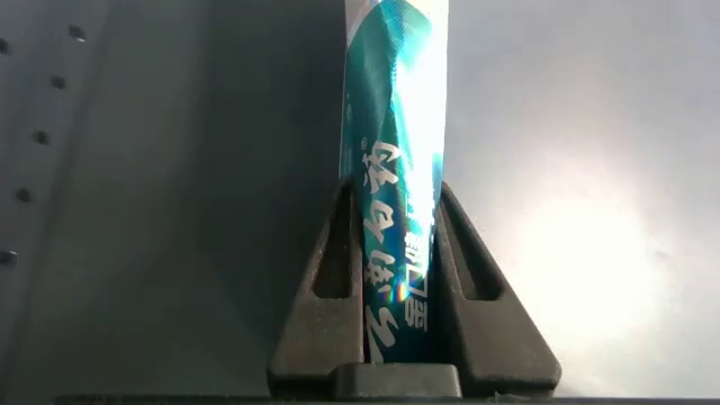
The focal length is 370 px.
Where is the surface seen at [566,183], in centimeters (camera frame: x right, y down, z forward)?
(8.0, -0.9, 14.2)

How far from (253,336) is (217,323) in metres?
0.015

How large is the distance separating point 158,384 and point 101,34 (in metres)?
0.152

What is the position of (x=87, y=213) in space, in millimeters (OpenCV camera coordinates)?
(-110, 3, 148)

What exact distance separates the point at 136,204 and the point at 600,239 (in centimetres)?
18.1

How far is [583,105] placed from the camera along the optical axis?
0.149m

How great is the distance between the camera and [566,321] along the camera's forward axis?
5.13 inches

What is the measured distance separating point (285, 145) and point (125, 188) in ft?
0.221

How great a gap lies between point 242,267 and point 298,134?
5.9cm

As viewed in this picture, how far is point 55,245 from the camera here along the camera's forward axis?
0.144m

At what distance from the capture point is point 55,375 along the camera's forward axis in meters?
0.133

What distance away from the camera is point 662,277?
5.27 inches

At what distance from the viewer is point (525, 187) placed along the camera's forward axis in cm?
14.1

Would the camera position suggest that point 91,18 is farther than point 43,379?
Yes

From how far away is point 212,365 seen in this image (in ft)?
0.442

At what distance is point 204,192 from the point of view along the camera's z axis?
0.150 m

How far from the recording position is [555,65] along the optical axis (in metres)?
0.152

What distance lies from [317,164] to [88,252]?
96 mm

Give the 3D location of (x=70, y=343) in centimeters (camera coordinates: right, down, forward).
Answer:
(-10.6, 5.0, 13.5)
